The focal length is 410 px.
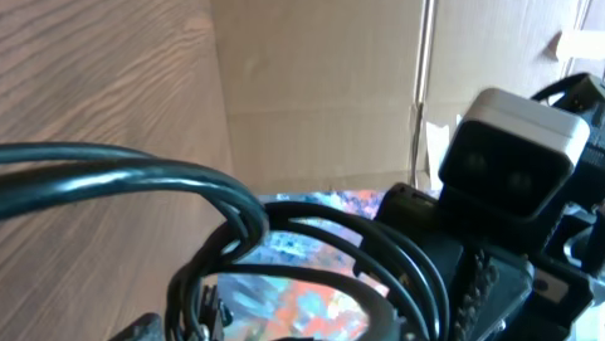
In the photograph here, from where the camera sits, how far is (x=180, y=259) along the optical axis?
50.5 centimetres

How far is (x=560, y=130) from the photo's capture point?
156 mm

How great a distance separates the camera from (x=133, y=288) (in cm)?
35.9

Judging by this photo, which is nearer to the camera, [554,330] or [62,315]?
[554,330]

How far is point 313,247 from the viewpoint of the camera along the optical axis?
1.102 meters

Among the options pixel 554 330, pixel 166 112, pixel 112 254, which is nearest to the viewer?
pixel 554 330

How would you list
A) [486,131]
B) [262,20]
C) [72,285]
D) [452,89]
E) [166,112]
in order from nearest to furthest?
1. [486,131]
2. [72,285]
3. [166,112]
4. [262,20]
5. [452,89]

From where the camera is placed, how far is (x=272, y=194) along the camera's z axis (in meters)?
0.998

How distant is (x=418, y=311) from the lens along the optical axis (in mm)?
160

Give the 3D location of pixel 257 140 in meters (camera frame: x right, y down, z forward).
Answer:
(-0.105, -0.068, 0.935)

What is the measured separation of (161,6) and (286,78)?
0.408 m

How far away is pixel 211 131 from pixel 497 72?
61.6 cm

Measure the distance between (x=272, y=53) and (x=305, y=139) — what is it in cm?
20.3

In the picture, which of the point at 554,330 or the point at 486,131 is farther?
the point at 554,330

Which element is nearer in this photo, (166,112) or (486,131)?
(486,131)

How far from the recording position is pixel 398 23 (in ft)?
2.769

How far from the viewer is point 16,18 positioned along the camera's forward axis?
22.5 cm

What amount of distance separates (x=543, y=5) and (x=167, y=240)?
0.846 meters

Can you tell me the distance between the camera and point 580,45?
0.888 metres

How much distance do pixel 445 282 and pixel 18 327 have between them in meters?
0.221

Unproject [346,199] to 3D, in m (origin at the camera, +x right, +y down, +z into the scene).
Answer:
(0.107, 0.072, 1.014)

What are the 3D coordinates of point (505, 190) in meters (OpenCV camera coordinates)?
(0.082, 0.008, 0.170)

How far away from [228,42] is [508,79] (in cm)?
60.2
